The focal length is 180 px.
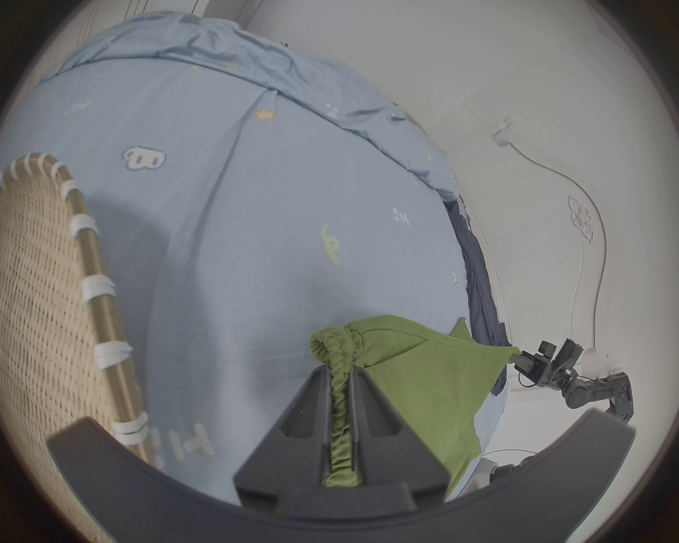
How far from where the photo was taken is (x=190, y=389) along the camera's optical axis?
9.2cm

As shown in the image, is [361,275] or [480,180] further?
[480,180]

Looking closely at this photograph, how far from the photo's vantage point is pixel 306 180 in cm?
22.6

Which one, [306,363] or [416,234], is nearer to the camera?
[306,363]

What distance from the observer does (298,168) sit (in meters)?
0.224

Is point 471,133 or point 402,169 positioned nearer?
point 402,169

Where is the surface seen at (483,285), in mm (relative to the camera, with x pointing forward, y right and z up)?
(601, 568, -53)

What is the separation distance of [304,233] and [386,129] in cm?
42.9

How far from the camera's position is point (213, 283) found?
12.7 cm

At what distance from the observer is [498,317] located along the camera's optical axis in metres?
0.688

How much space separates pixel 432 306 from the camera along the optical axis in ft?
1.028

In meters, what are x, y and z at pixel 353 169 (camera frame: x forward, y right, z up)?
(0.302, 0.027, 0.182)

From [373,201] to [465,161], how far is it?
109.8 centimetres

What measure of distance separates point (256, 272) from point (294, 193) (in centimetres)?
10.9

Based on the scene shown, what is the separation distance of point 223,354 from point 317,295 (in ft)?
0.328

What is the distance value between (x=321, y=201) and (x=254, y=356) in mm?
191

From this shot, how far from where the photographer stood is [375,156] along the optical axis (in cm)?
38.7

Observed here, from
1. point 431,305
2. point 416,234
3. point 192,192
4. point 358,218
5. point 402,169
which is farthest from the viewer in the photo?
point 402,169

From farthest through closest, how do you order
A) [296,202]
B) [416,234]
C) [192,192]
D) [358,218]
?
[416,234], [358,218], [296,202], [192,192]

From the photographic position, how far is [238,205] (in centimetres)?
15.9

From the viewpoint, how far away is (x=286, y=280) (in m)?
0.167

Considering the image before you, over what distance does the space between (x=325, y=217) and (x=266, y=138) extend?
0.142 metres

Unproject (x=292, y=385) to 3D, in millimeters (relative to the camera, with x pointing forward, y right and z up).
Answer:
(138, -39, -96)
